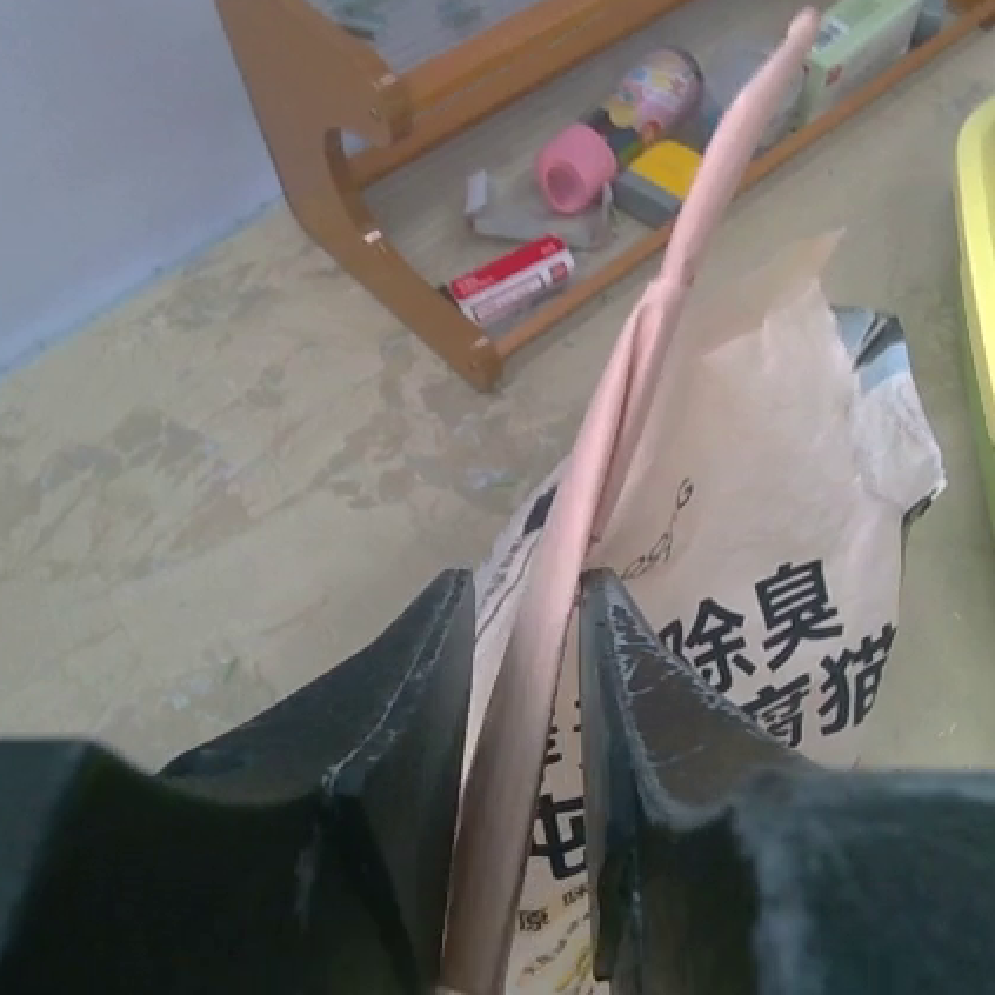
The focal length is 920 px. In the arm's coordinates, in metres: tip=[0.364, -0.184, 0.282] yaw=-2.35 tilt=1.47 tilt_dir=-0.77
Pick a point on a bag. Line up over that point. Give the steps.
Bag: pixel (751, 466)
Spot straight below the gripper: (528, 592)
Error right in the picture ~ 0.046 m
Error up in the picture ~ 0.049 m
Picture right, in the arm's axes = (cos(yaw), sin(yaw)) = (cos(-2.35), sin(-2.35)) = (-0.703, -0.711)
Picture up, in the arm's axes = (-sin(yaw), cos(yaw)) = (0.711, -0.703)
Move = error right * picture right + error up * picture up = 0.046 * (-0.703, -0.711) + 0.049 * (0.711, -0.703) = (0.003, -0.067) m
New position = tip + move = (0.364, -0.184) + (0.003, -0.067) = (0.367, -0.251) m
Length of the move = sqrt(0.003**2 + (-0.067)**2) = 0.067 m
Lined up already (within 0.02 m)? 0.067 >= 0.02, so no
